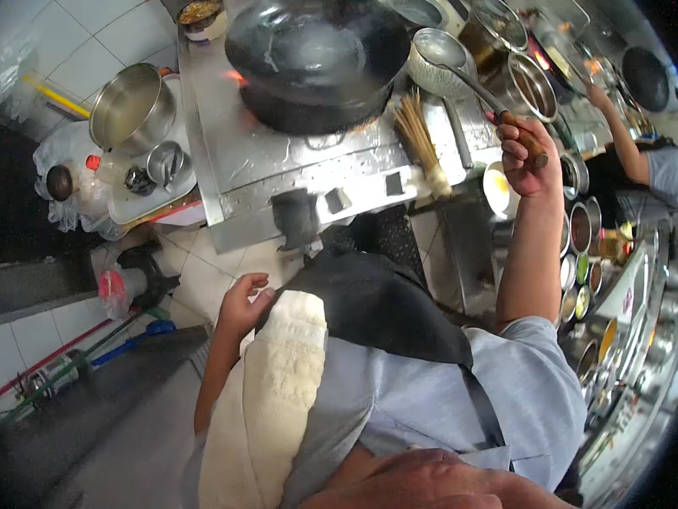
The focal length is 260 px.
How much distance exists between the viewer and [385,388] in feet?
0.623

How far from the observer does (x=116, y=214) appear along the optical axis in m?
0.585

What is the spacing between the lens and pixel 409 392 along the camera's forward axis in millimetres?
183

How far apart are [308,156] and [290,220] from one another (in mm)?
186

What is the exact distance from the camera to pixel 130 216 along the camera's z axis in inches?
23.69

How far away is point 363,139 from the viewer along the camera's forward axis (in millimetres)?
648

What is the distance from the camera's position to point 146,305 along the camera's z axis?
1.129 m

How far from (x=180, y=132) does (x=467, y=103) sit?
897 mm

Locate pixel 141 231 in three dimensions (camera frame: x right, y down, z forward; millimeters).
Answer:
(-1080, -117, 1124)

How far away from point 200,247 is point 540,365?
1.382 m

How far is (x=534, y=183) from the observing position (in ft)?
0.874

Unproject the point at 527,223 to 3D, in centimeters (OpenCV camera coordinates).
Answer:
(27.0, -3.9, 29.6)

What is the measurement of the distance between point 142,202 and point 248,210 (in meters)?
0.353

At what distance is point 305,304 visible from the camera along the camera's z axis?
0.234m

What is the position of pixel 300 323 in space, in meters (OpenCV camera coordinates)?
(-0.034, 0.062, 0.226)

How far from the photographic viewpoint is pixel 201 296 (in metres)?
1.217
